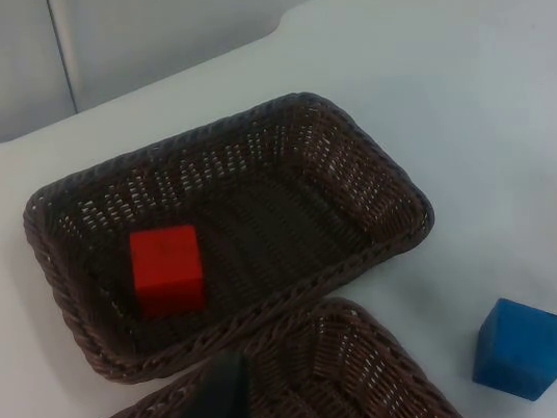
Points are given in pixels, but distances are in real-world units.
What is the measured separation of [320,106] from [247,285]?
0.600 feet

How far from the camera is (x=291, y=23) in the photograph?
2.580ft

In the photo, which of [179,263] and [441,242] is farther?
[441,242]

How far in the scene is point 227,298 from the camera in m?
0.514

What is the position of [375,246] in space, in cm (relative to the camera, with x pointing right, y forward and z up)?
(7.5, 49.0, -2.9)

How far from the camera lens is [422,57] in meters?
0.757

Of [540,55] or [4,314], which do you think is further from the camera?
[540,55]

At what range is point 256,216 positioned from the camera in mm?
571

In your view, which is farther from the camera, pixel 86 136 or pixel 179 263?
pixel 86 136

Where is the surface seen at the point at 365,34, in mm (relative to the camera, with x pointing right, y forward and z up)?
(105, 780, 210)

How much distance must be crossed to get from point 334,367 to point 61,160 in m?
0.334

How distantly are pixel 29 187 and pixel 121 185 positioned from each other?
11.8 centimetres

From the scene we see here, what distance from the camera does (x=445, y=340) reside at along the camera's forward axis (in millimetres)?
518

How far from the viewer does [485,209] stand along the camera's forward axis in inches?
24.06

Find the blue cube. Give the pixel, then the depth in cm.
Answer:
(520, 348), 46.3 cm

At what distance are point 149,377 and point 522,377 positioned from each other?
0.268 m

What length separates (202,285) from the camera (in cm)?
47.5

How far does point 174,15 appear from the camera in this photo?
0.697m
